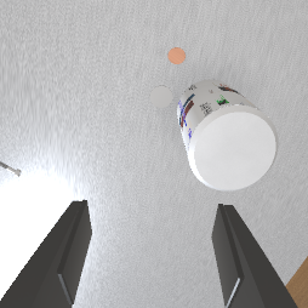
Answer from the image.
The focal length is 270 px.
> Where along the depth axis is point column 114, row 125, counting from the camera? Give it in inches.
approx. 11.9 in
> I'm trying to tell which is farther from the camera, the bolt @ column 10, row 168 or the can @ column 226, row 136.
the bolt
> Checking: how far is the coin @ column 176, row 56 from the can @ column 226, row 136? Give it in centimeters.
approx. 12.1 cm
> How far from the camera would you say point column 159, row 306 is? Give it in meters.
approx. 0.464 m
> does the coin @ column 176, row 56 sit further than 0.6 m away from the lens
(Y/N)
N
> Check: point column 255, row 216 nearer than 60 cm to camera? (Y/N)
Y
